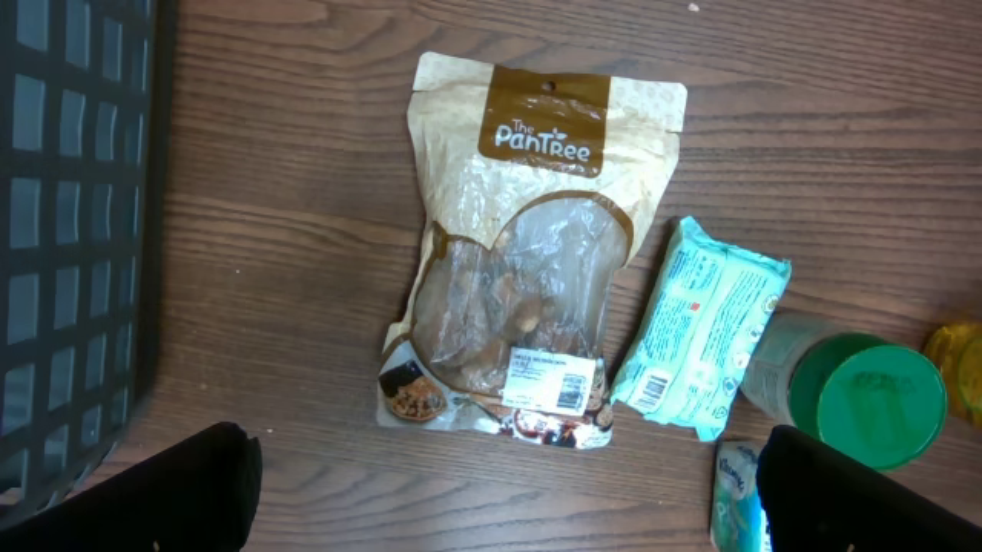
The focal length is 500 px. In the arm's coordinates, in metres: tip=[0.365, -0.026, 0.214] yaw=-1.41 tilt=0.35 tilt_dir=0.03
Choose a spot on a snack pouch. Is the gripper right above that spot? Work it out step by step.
Snack pouch: at (547, 147)
Where the gripper would land: (475, 301)
Gap right in the image ≈ 0.038 m
Gap up in the image ≈ 0.087 m
Image right, in the arm's axes = (cos(yaw), sin(yaw)) = (cos(-1.41), sin(-1.41)) = (0.160, -0.987)
Image up, in the arm's axes = (-sin(yaw), cos(yaw)) = (0.987, 0.160)
Move = gap right × image right + gap up × image up = 0.038 × (0.160, -0.987) + 0.087 × (0.987, 0.160) = (0.092, -0.024) m
Goal = tip + move = (0.365, -0.026) + (0.092, -0.024) = (0.457, -0.050) m
Length of the move = √(0.092² + (-0.024)²) = 0.095 m
Lined up (within 0.02 m)? 0.095 ≥ 0.02, so no
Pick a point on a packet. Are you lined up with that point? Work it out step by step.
Packet: at (721, 284)
Where the gripper would land: (475, 301)
Gap right in the image ≈ 0.143 m
Gap up in the image ≈ 0.010 m
Image right, in the arm's axes = (cos(yaw), sin(yaw)) = (cos(-1.41), sin(-1.41)) = (0.160, -0.987)
Image up, in the arm's axes = (-sin(yaw), cos(yaw)) = (0.987, 0.160)
Move = gap right × image right + gap up × image up = 0.143 × (0.160, -0.987) + 0.010 × (0.987, 0.160) = (0.033, -0.140) m
Goal = tip + move = (0.365, -0.026) + (0.033, -0.140) = (0.398, -0.166) m
Length of the move = √(0.033² + (-0.140)²) = 0.144 m
Lined up (within 0.02 m)? 0.144 ≥ 0.02, so no
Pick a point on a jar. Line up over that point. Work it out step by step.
Jar: at (847, 385)
Where the gripper would land: (475, 301)
Gap right in the image ≈ 0.182 m
Gap up in the image ≈ -0.033 m
Image right, in the arm's axes = (cos(yaw), sin(yaw)) = (cos(-1.41), sin(-1.41)) = (0.160, -0.987)
Image up, in the arm's axes = (-sin(yaw), cos(yaw)) = (0.987, 0.160)
Move = gap right × image right + gap up × image up = 0.182 × (0.160, -0.987) + (-0.033) × (0.987, 0.160) = (-0.003, -0.185) m
Goal = tip + move = (0.365, -0.026) + (-0.003, -0.185) = (0.362, -0.211) m
Length of the move = √((-0.003)² + (-0.185)²) = 0.185 m
Lined up to begin with (within 0.02 m)? 0.185 ≥ 0.02, so no
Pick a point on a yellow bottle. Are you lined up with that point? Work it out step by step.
Yellow bottle: at (953, 347)
Where the gripper would land: (475, 301)
Gap right in the image ≈ 0.307 m
Gap up in the image ≈ -0.031 m
Image right, in the arm's axes = (cos(yaw), sin(yaw)) = (cos(-1.41), sin(-1.41)) = (0.160, -0.987)
Image up, in the arm's axes = (-sin(yaw), cos(yaw)) = (0.987, 0.160)
Move = gap right × image right + gap up × image up = 0.307 × (0.160, -0.987) + (-0.031) × (0.987, 0.160) = (0.019, -0.308) m
Goal = tip + move = (0.365, -0.026) + (0.019, -0.308) = (0.384, -0.334) m
Length of the move = √(0.019² + (-0.308)²) = 0.309 m
Lined up (within 0.02 m)? 0.309 ≥ 0.02, so no
